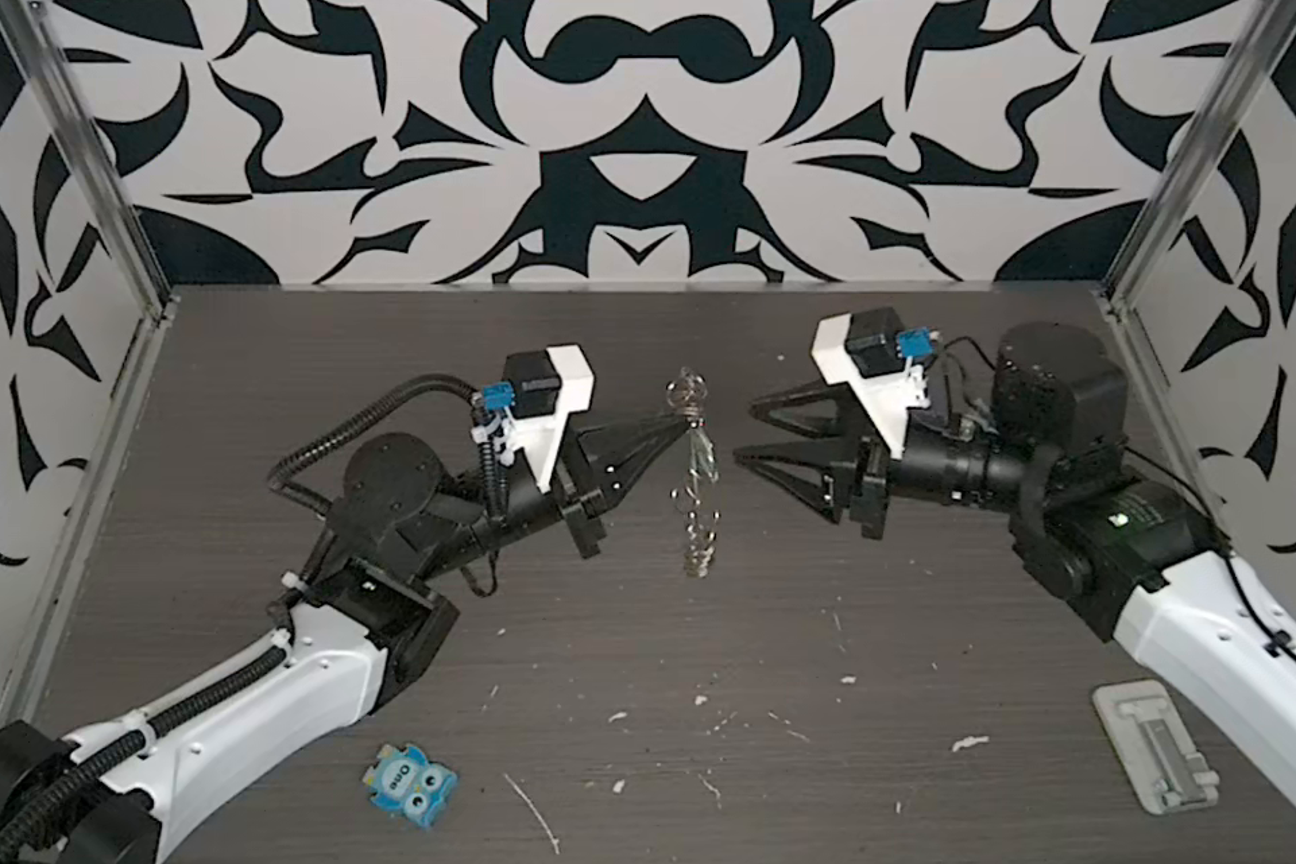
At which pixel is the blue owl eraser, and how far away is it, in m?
(406, 781), 0.850 m
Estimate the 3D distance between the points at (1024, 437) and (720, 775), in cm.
44.0
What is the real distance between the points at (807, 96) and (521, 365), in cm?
62.0
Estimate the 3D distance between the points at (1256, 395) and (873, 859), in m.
0.60
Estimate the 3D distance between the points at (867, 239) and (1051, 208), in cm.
20.9
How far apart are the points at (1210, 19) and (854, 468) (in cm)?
72.8
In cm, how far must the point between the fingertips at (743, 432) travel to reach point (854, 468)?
9.4
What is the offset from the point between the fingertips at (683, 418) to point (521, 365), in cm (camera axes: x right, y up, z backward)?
-10.2, 3.3, 8.4
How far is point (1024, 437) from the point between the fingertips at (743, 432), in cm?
18.0
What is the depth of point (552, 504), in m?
0.65
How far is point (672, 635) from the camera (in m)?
0.95
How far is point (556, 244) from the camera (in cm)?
121.8
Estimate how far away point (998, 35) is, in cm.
102.9
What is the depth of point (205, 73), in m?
1.05
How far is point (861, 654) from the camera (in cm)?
94.0
